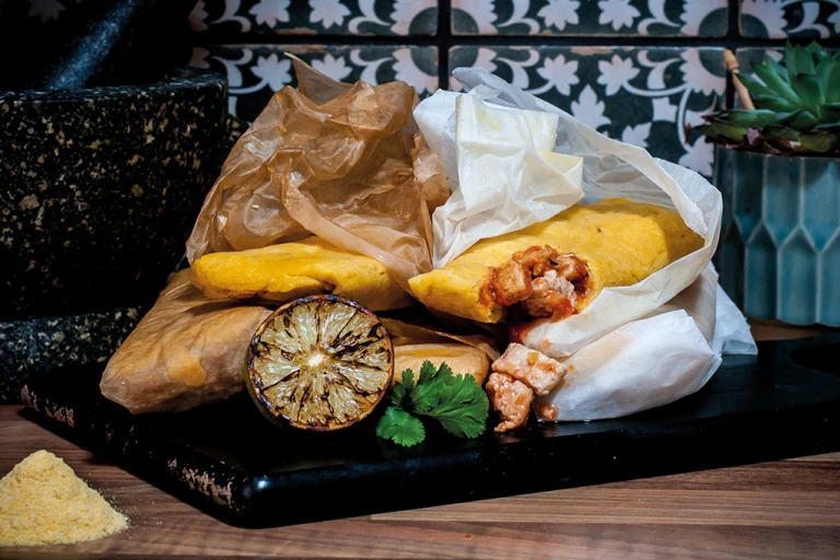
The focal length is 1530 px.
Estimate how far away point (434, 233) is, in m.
0.647
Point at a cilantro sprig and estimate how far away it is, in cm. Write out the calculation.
Pixel: (433, 405)
Endpoints: (382, 416), (486, 396)
Size in the image = sqrt((486 - 382)^2 + (416 - 396)^2) = 106 px
True size ≈ 4.0 cm
Depth = focal length * true size / size in the image = 1530 * 4.0 / 106 = 57.7 cm
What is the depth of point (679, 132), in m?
0.854
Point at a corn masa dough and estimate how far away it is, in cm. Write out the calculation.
Pixel: (571, 231)
Endpoints: (413, 292), (687, 226)
Size in the image = sqrt((687 - 413)^2 + (292 - 226)^2) = 282 px
True size ≈ 11.8 cm
Depth = focal length * true size / size in the image = 1530 * 11.8 / 282 = 64.0 cm
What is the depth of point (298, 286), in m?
0.598
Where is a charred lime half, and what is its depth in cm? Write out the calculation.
Pixel: (319, 363)
Endpoints: (247, 378), (392, 348)
Size in the image = sqrt((392 - 247)^2 + (378 - 348)^2) = 148 px
True size ≈ 5.6 cm
Depth = focal length * true size / size in the image = 1530 * 5.6 / 148 = 57.9 cm
